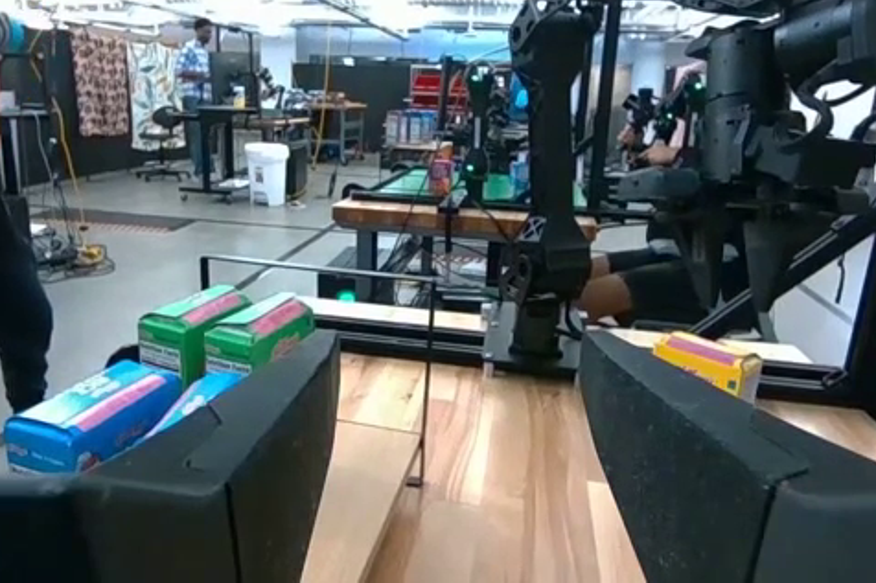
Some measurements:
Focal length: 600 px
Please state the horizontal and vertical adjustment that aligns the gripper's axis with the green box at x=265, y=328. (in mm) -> Left by 106 mm and down by 118 mm
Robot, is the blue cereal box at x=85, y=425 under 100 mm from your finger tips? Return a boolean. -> False
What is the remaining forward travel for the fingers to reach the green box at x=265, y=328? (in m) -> 0.246 m
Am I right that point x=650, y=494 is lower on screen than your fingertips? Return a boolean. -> True
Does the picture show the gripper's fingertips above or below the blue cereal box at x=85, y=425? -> Above
